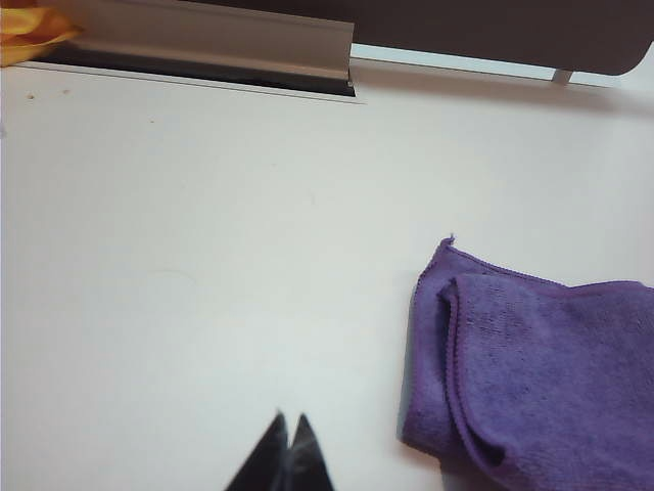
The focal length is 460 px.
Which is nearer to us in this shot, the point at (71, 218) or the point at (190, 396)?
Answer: The point at (190, 396)
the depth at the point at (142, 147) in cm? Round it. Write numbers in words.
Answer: Thirty-eight centimetres
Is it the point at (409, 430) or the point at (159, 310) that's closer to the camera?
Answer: The point at (409, 430)
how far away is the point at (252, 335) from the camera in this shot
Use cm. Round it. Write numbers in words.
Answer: Twenty-five centimetres
